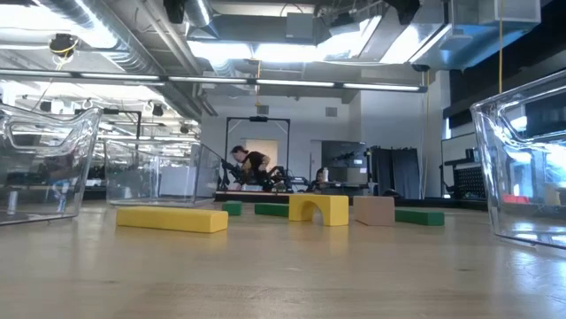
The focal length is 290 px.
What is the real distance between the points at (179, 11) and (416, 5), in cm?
34.9
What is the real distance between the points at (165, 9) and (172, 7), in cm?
1.6
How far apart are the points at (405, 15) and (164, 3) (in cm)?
35.9
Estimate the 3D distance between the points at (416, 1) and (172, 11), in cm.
36.0
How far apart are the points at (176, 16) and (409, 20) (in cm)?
35.9
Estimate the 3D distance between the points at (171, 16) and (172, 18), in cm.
0.4
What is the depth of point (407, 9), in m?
0.430
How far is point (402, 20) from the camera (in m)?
0.451
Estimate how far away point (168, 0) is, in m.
0.418
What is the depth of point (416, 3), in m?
0.425
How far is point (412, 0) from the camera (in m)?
0.440
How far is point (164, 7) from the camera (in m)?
0.423
